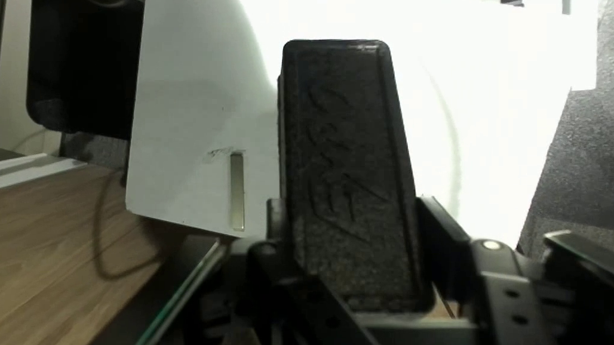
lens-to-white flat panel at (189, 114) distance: 13.5 in.
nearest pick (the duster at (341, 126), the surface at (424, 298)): The surface at (424, 298).
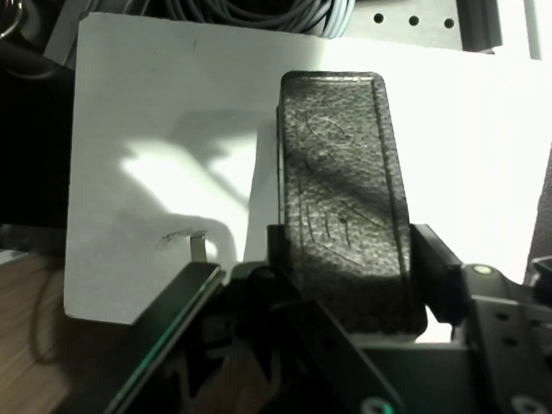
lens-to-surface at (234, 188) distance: 11.1 in.
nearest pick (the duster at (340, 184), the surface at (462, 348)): The surface at (462, 348).
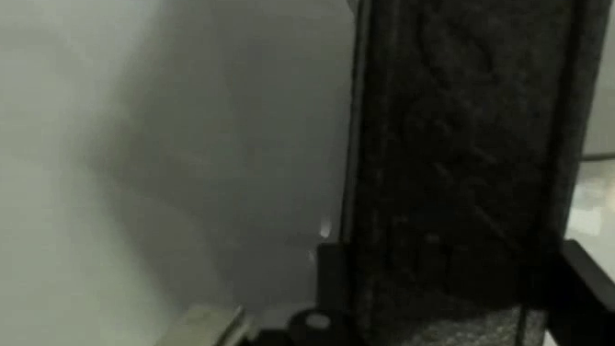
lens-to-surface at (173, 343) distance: 4.4 in.
